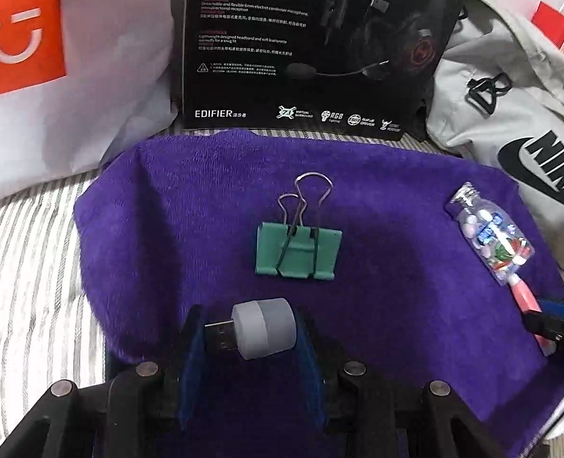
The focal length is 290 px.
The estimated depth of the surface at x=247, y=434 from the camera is 9.8 cm.
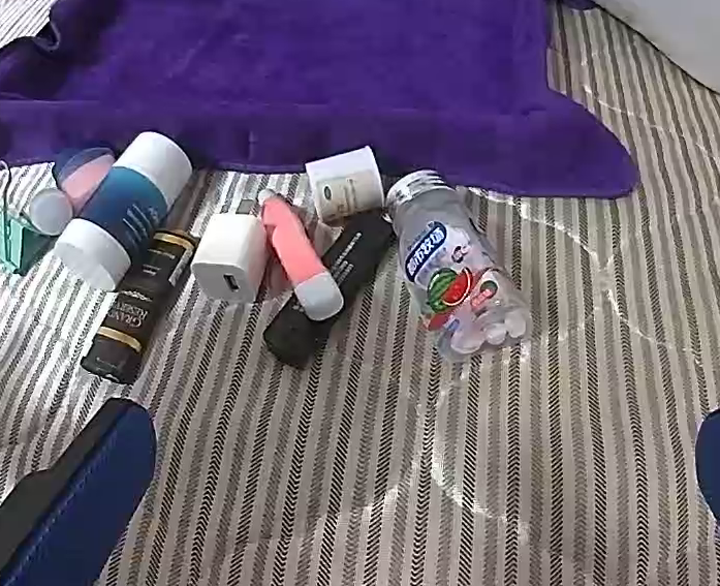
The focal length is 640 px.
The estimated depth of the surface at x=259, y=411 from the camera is 24.1 cm.
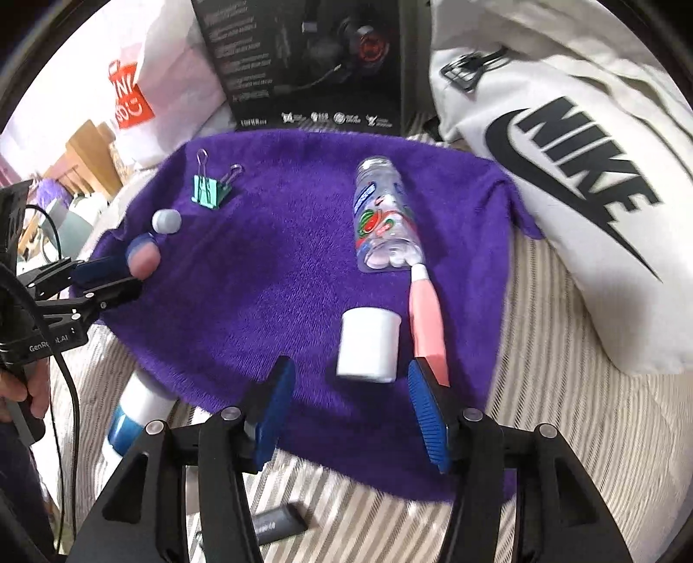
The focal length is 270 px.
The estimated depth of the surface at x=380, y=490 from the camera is 10.3 cm.
